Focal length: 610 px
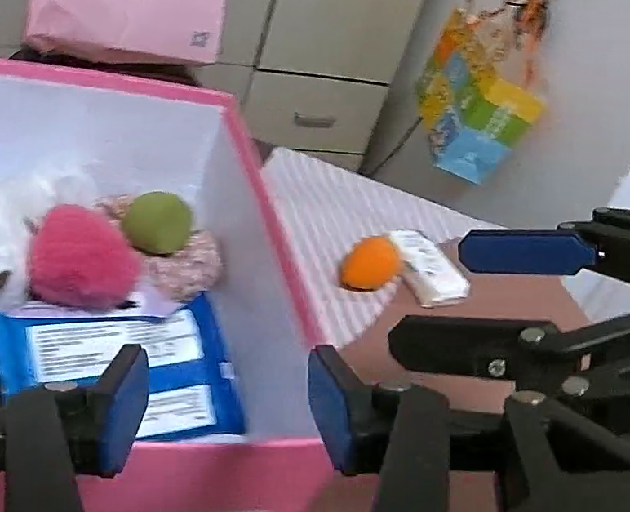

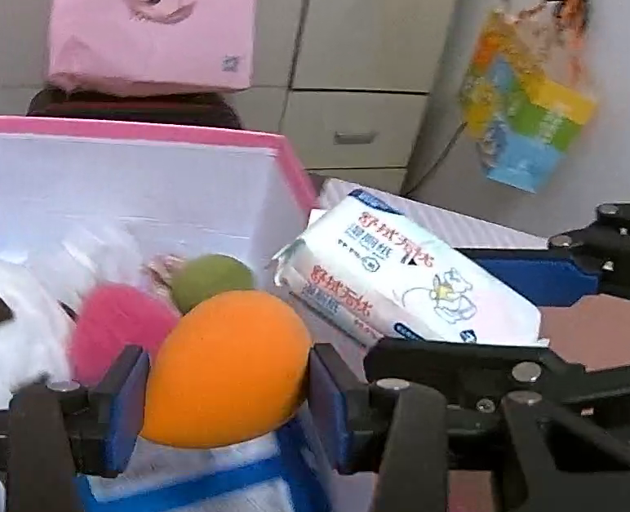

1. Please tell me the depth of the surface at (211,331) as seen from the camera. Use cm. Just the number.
14.5
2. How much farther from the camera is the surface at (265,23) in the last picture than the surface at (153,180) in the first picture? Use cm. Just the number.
60.9
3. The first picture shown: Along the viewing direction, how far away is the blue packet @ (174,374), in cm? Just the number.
31.3
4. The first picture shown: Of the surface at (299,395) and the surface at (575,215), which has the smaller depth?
surface at (299,395)
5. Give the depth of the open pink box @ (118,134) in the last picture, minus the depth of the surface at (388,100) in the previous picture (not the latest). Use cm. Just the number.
-109.5
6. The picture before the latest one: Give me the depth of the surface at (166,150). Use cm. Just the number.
43.5
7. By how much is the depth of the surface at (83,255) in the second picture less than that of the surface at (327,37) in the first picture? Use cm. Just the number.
89.0
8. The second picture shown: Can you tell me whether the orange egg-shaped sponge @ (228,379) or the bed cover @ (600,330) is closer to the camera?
orange egg-shaped sponge
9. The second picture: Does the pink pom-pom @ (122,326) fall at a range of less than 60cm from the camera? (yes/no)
yes
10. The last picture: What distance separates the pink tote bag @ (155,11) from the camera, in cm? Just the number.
84.4
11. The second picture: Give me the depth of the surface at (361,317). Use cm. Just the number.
17.2
